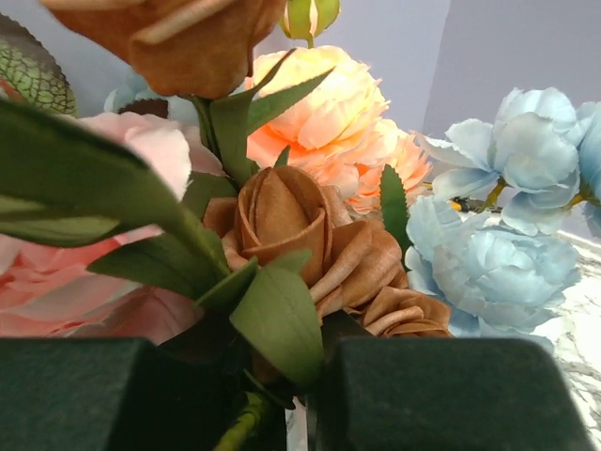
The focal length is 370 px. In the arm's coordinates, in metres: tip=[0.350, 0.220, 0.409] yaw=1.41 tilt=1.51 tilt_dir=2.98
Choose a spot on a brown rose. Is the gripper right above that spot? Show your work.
Brown rose: at (189, 46)
Spot straight below the gripper: (286, 276)
Offset right in the image ≈ -0.012 m
Offset up in the image ≈ 0.006 m
Image right, in the arm's axes = (cos(yaw), sin(yaw)) = (cos(1.41), sin(1.41)) = (0.160, 0.987)
Image up, in the arm's axes = (-sin(yaw), cos(yaw)) = (-0.987, 0.160)
Move = offset right · image right + offset up · image up = -0.012 · (0.160, 0.987) + 0.006 · (-0.987, 0.160) = (-0.008, -0.011) m
New position = tip + move = (0.350, 0.220) + (-0.008, -0.011) = (0.342, 0.209) m
Length of the move = √((-0.008)² + (-0.011)²) = 0.014 m
Lined up (within 0.02 m)? 0.014 < 0.02, so yes
